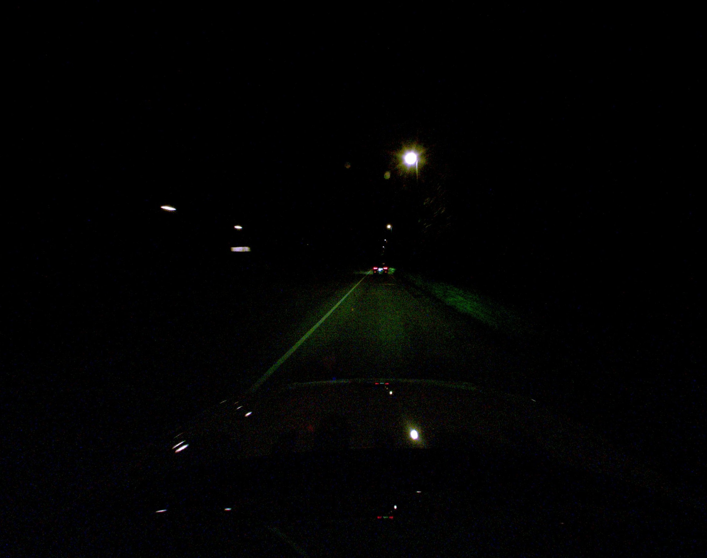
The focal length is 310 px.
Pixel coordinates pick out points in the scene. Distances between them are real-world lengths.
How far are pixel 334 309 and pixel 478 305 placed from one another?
4.91m

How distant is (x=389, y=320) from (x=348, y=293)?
25.8 ft

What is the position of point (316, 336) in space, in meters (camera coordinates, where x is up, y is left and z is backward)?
(-1.22, 0.79, -6.69)

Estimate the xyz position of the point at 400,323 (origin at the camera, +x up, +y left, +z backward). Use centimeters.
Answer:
(-113, -120, -780)

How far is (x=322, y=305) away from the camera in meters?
11.7

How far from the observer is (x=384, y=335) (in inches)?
261

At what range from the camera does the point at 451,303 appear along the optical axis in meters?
9.49

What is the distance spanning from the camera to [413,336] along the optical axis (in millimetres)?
6442

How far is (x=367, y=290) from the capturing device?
17.3 metres

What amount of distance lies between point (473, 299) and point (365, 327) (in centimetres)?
298

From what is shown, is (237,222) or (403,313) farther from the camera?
(237,222)

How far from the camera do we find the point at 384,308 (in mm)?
10504

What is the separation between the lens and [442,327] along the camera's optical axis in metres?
7.24

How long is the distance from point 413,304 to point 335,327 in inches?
182

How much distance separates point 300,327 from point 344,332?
1.26m

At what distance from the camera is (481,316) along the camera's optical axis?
6907 mm

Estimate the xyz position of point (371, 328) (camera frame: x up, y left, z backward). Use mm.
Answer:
(-1163, -436, -7256)

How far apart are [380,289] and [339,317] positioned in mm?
9695

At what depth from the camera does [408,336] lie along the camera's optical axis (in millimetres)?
6430
